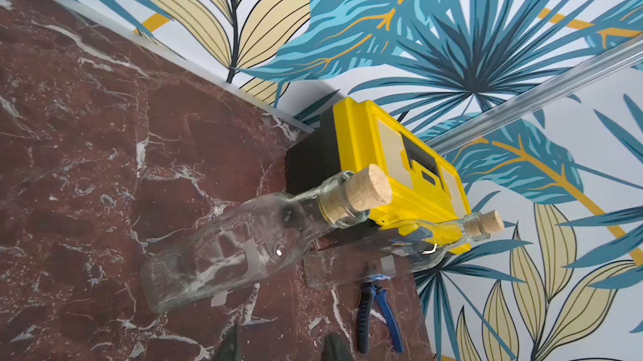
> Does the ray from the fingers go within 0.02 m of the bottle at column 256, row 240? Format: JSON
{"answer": false}
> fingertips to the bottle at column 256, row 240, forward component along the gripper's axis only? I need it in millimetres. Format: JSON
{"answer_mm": 108}
